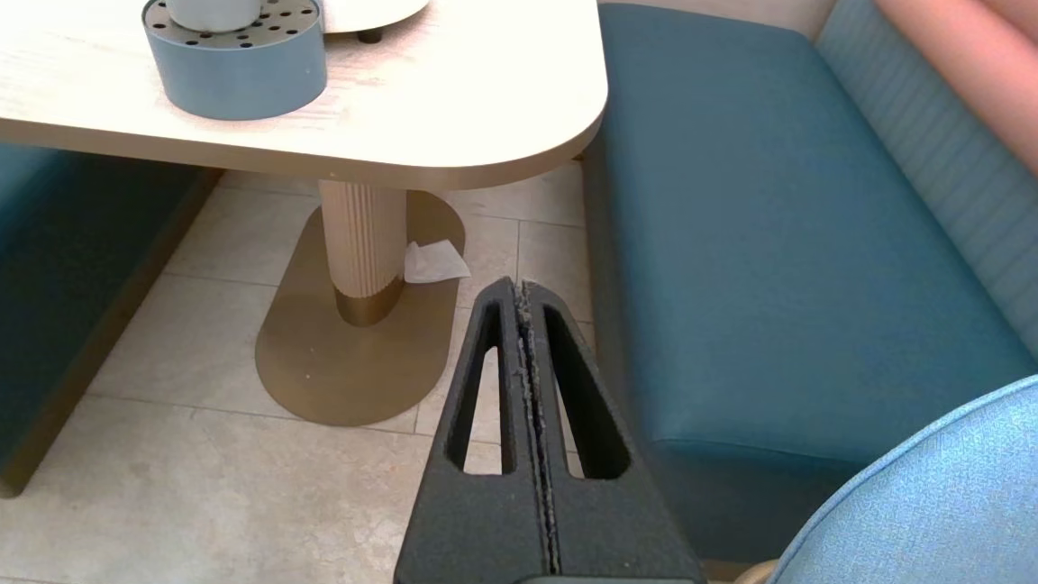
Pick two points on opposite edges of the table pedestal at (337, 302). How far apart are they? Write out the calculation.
Actual size: about 38.0 cm
Edges: (276, 293), (452, 320)
Apparent size = sqrt((452 - 276)^2 + (320 - 293)^2) = 178 px
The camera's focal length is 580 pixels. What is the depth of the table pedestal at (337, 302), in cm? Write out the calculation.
Distance from the camera = focal length * actual size / apparent size = 580 * 38.0 / 178 = 123.8 cm
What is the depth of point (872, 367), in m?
0.67
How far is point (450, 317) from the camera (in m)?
1.21
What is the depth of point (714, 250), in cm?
78.5
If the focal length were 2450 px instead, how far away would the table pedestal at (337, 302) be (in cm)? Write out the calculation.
Distance from the camera = focal length * actual size / apparent size = 2450 * 38.0 / 178 = 523.0 cm
